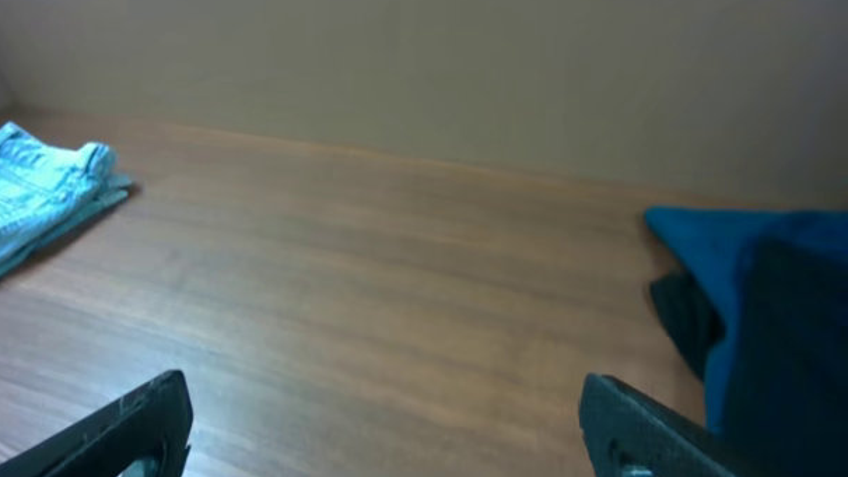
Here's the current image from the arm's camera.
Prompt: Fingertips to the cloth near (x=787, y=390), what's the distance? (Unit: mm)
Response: Something like 355 mm.

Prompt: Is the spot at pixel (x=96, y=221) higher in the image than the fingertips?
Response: Yes.

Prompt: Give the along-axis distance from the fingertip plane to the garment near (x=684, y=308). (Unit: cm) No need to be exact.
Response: 26 cm.

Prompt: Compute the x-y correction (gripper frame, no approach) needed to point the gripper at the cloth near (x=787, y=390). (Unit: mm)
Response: To line the gripper up with the cloth near (x=787, y=390) in its own frame, it should move 270 mm to the right and 160 mm down.

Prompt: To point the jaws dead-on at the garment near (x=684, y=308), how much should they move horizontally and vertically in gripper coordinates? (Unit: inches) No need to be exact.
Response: You'd move 10 in to the right and 6 in down.

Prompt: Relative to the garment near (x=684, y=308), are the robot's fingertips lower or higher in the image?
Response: The robot's fingertips are lower in the image.

